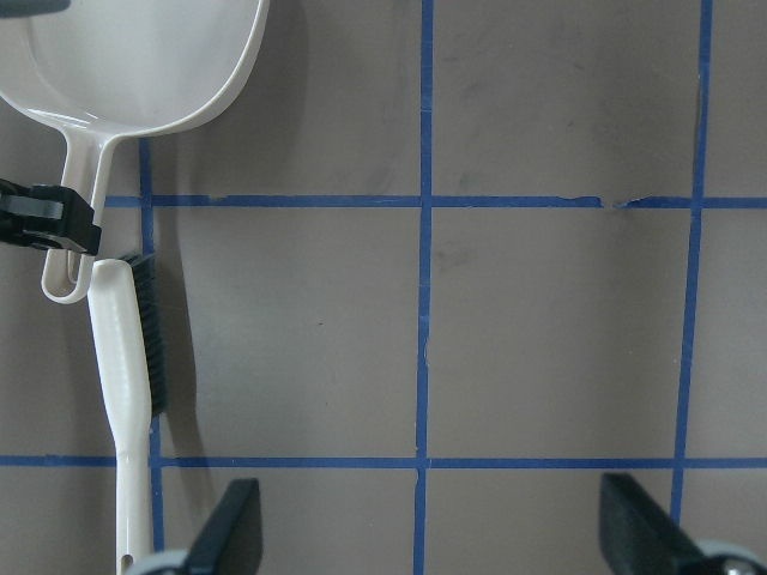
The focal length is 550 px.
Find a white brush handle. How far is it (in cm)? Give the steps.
Pixel: (115, 320)
Edges: (108, 418), (149, 413)
Span in the image = √((149 − 108)² + (418 − 413)²) = 41 px
Physical span ≈ 3.3 cm
Depth = focal length × physical span / span in the image = 550 × 3.3 / 41 = 44.3 cm
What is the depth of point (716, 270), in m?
0.489
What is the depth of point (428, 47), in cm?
46.9
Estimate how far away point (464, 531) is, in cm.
51.4
